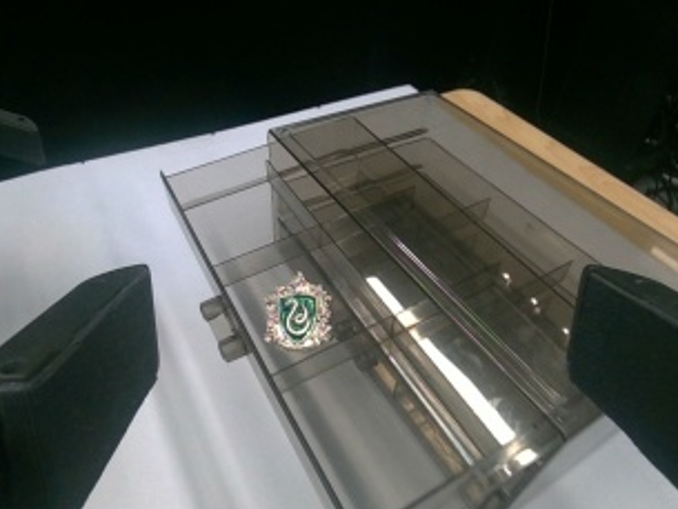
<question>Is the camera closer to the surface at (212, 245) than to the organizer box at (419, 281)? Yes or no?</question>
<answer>no</answer>
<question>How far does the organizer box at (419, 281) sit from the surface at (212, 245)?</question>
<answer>Looks like 208 mm.</answer>
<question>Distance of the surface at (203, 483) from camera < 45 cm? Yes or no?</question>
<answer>yes</answer>
